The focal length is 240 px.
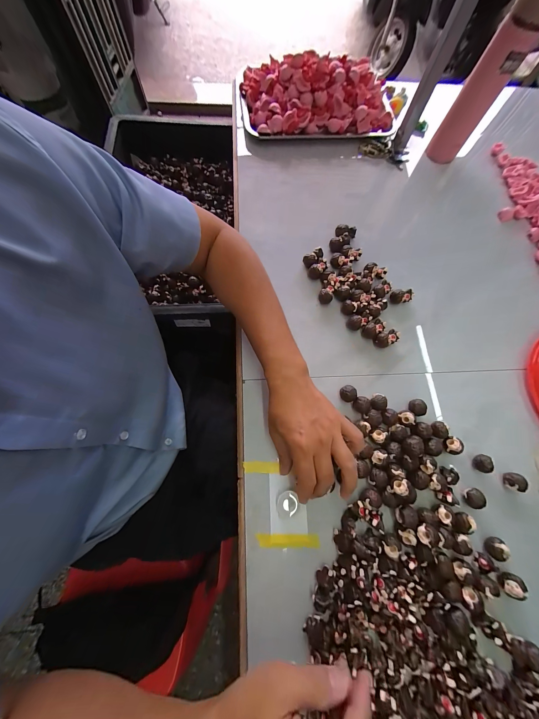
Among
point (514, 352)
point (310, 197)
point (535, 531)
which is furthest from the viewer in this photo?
point (310, 197)

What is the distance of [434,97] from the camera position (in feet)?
2.193

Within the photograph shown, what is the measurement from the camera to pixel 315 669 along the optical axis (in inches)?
8.74

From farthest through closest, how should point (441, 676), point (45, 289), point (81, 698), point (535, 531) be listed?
point (535, 531) > point (441, 676) > point (81, 698) > point (45, 289)

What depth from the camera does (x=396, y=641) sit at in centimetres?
27.3

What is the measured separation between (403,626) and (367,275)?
494 millimetres

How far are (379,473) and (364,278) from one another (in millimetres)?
317

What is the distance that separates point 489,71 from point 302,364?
62.7 centimetres

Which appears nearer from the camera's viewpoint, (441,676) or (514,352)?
(441,676)

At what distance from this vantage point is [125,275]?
0.256 metres

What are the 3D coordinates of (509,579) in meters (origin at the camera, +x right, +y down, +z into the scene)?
(0.303, 0.277, 0.304)

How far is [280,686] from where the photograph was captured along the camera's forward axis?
0.688 ft

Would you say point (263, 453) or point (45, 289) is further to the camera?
point (263, 453)

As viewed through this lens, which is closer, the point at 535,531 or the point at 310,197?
the point at 535,531

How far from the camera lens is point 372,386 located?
1.308 ft

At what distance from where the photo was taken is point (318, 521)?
1.077ft

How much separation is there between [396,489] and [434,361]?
244 mm

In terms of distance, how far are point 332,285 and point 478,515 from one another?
0.409 m

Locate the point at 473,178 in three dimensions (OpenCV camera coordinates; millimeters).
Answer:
(471, -418, 556)

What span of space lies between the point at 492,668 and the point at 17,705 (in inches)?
20.15

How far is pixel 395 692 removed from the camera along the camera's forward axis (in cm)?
26.7

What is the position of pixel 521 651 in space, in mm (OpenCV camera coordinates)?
(292, 338, 279)

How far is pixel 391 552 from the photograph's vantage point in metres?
0.303
